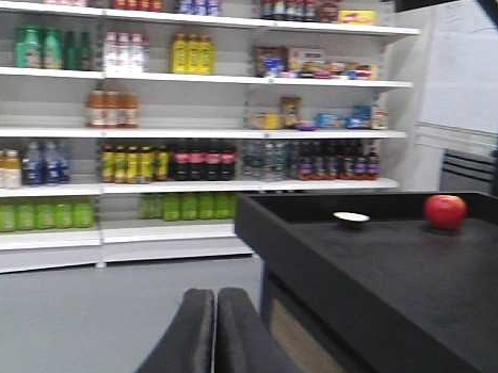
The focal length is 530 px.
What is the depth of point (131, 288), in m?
2.491
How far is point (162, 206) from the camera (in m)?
3.053
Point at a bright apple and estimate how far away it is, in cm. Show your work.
Pixel: (444, 209)
Endpoints: (445, 195), (445, 228)
Apparent span = 228 - 195 = 33 px
Physical span: about 8.1 cm
Distance = focal length * physical span / apparent span = 530 * 8.1 / 33 = 130.1 cm
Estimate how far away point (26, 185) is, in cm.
265.0
